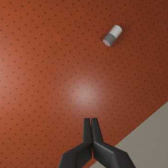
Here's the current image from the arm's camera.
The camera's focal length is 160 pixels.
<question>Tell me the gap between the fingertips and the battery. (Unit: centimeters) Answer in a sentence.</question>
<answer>The separation between the fingertips and the battery measures 31.6 cm.</answer>
